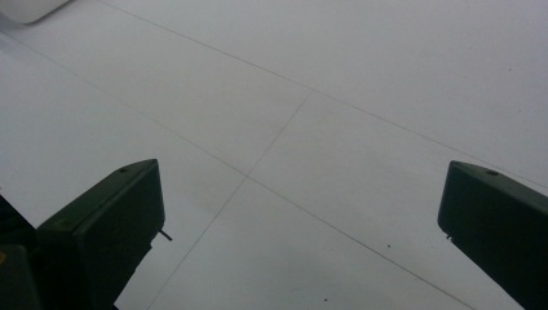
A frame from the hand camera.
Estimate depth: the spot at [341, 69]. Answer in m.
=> Around 0.243 meters.
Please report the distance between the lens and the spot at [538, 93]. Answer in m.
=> 0.213 meters, roughly.
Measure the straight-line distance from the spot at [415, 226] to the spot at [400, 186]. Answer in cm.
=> Close to 2.7 centimeters.
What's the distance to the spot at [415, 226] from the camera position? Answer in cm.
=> It's 17.3 centimeters away.
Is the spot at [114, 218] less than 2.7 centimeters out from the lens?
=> No
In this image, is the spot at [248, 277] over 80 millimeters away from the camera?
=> Yes
